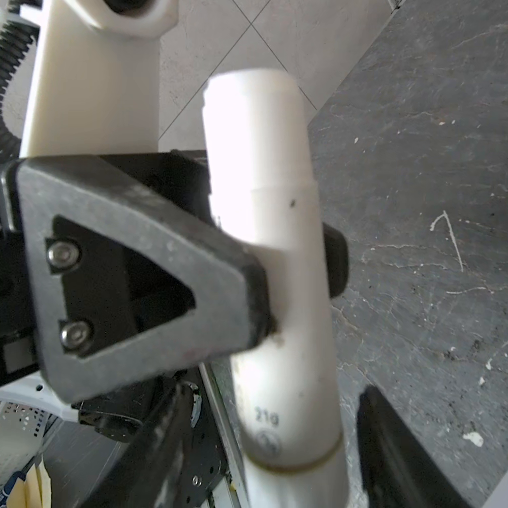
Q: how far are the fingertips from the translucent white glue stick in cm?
roughly 6.0 centimeters
